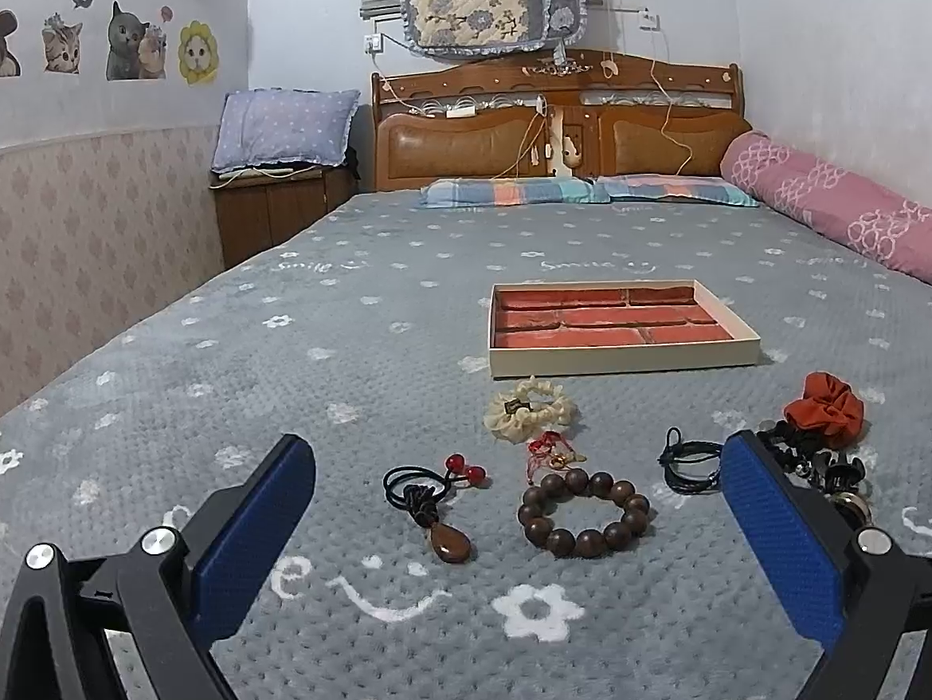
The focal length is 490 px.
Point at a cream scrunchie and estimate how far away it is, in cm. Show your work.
Position in the image: (516, 424)
Edges: (485, 425), (564, 394)
Size in the image = sqrt((564 - 485)**2 + (425 - 394)**2) = 85 px
Actual size ~ 8.4 cm
Distance from the camera = focal length * actual size / size in the image = 490 * 8.4 / 85 = 48.4 cm
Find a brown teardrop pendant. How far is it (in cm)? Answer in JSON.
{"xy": [450, 543], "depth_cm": 30.6}
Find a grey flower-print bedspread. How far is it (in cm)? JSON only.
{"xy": [415, 686], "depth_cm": 19.7}
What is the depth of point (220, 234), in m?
1.997
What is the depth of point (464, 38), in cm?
202.8
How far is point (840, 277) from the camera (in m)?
0.875
